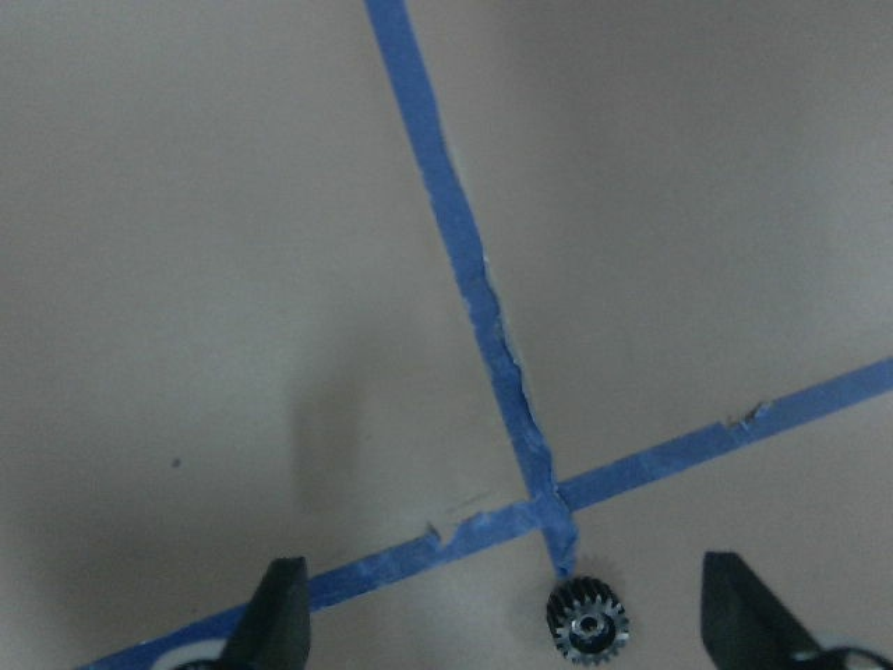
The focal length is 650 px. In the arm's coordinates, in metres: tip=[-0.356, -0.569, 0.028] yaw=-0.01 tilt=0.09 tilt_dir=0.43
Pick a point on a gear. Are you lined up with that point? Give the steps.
Gear: pixel (588, 620)
Going straight down, the gripper lands at: (486, 530)
Error right in the picture ≈ 0.028 m
Error up in the picture ≈ -0.025 m
Picture right, in the arm's axes = (cos(yaw), sin(yaw)) = (cos(-0.01), sin(-0.01)) = (1.000, -0.010)
Picture up, in the arm's axes = (-sin(yaw), cos(yaw)) = (0.010, 1.000)
Move = error right · picture right + error up · picture up = 0.028 · (1.000, -0.010) + (-0.025) · (0.010, 1.000) = (0.028, -0.025) m
New position = tip + move = (-0.356, -0.569) + (0.028, -0.025) = (-0.328, -0.594) m
Length of the move = √(0.028² + (-0.025)²) = 0.038 m
Lined up (within 0.02 m)? 0.038 ≥ 0.02, so no
